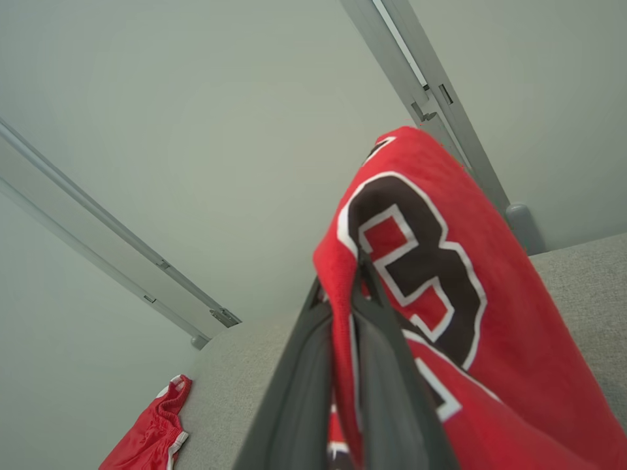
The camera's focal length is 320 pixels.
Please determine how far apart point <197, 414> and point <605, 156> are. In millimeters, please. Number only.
697
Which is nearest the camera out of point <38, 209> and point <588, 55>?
point <588, 55>
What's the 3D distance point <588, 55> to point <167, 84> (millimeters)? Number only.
651
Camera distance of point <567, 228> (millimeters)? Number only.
506
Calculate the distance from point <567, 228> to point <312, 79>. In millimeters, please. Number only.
490
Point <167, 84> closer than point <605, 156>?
no
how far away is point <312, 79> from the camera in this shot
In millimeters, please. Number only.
499
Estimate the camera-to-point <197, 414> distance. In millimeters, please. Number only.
471
